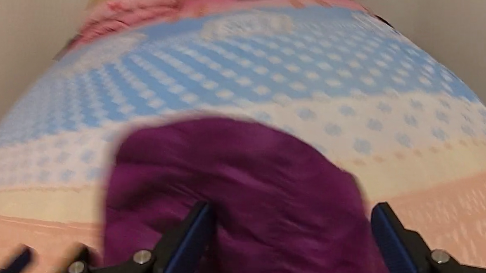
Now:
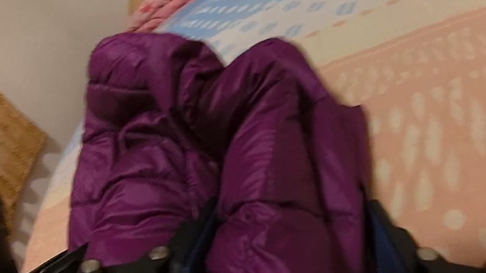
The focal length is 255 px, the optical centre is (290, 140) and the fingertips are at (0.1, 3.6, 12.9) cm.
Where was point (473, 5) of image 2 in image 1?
[452, 177]
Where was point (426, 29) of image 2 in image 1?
[422, 192]
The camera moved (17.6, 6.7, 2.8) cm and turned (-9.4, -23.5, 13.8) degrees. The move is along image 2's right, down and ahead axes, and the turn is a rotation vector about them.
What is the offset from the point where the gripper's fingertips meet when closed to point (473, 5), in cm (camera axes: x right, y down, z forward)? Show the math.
Same point in image 1: (452, 177)
Lens distortion: large, but it has little effect on this depth
With the camera's turn undone = (452, 177) rotated by (9.4, 23.5, -13.8) degrees = (668, 66)
Parallax in x = 668 - 473 = 195 px
Pixels from centre = 668 - 290 = 378 px
Depth = (focal length * move right - pixels from centre * move ahead) / parallax = (255 * 17.6 - 378 * 2.8) / 195 = (4488 - 1058.4) / 195 = 3429.6 / 195 = 17.6 cm
Right of the camera ≈ 18.1 cm
Down from the camera ≈ -13.4 cm
Offset = (right, down, depth) - fingertips = (18.1, -13.4, 17.6) - (0.1, 3.6, 12.9) = (18.0, -17.0, 4.7) cm
Would closing now pinch that exact spot? no
